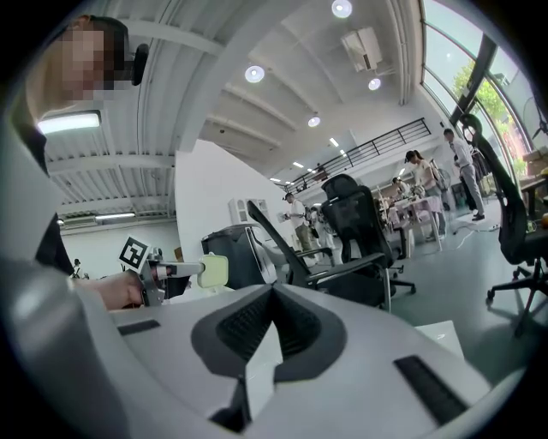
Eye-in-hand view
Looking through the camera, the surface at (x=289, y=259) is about 45.2 centimetres away.
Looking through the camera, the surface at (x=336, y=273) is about 39.7 centimetres away.
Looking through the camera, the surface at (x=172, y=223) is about 372.5 centimetres away.
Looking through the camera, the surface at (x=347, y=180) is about 85.2 centimetres away.
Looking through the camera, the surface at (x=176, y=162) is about 146.1 centimetres away.
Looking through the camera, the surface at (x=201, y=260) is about 29.0 centimetres away.
